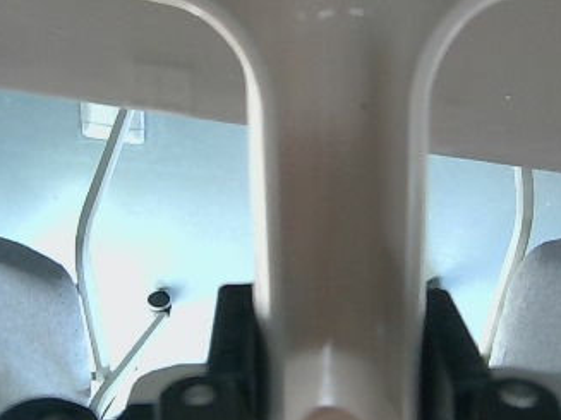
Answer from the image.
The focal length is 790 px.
[request] In this picture, how far from the camera is pixel [57, 45]? No need to be exact.
[reply] 0.42 metres
[request] Pixel [553, 59]: less than 0.2 metres from camera? True or false?
[reply] false
[request] Tell me the distance from the camera to pixel [287, 376]. No need to be exact.
[reply] 0.15 metres
[request] how much further is pixel [60, 93] than pixel [508, 405] from the cam
No need to be exact.
[reply] 0.32 metres
[request] From the camera, how far is pixel [253, 115]? No need to be exact.
[reply] 0.15 metres
[request] how far is it pixel [321, 26] to pixel [553, 59]
No need to be exact.
[reply] 0.28 metres
[request] How far into the scene is pixel [321, 26], counting from the camera? No need to be exact.
[reply] 0.14 metres
